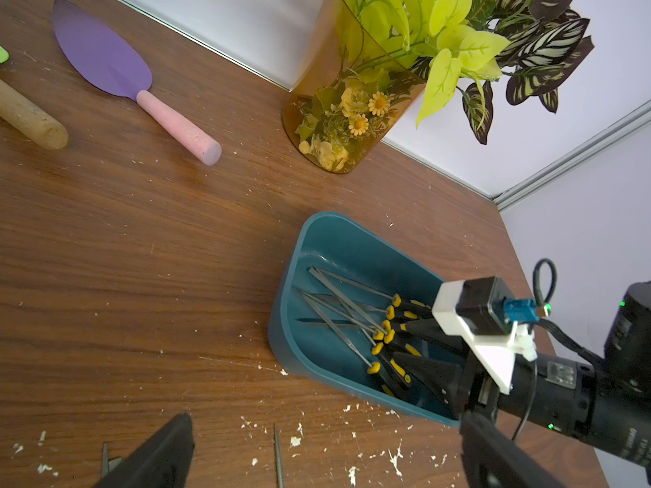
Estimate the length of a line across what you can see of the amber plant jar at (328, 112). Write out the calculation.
True size ≈ 16.0 cm
Edge pixels: (302, 153), (375, 42)
Size in pixels = sqrt((375 - 302)^2 + (153 - 42)^2) = 133 px
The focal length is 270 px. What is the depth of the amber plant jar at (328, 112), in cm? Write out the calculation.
Distance = focal length * true size / size in pixels = 270 * 16.0 / 133 = 32.5 cm
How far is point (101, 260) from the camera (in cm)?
23.0
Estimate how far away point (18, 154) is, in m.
0.228
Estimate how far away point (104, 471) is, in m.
0.183
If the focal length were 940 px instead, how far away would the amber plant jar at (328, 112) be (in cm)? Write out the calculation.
Distance = focal length * true size / size in pixels = 940 * 16.0 / 133 = 113.1 cm
